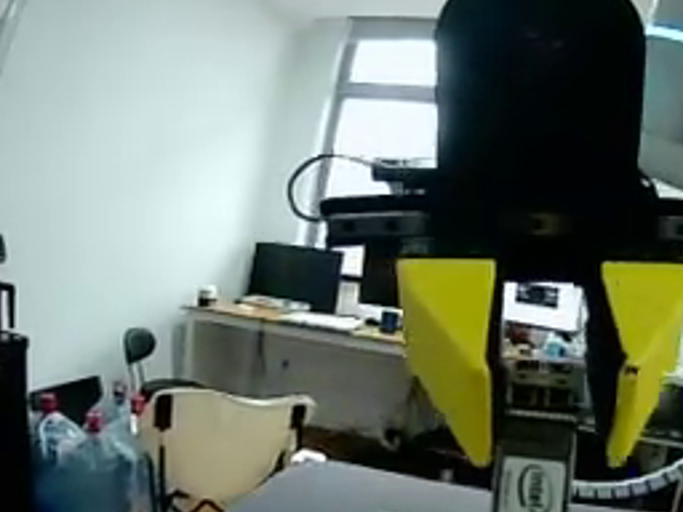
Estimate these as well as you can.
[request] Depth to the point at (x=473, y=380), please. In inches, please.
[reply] Approximately 4.3 inches.
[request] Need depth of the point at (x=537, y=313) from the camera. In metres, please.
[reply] Approximately 2.687 metres.
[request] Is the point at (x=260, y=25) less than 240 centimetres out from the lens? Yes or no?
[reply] No.
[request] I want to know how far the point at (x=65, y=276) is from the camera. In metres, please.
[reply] Approximately 2.235 metres.
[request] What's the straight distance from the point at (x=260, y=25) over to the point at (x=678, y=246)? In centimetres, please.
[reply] Approximately 346.5 centimetres.
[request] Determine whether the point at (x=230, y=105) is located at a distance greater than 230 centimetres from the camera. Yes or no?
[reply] Yes.
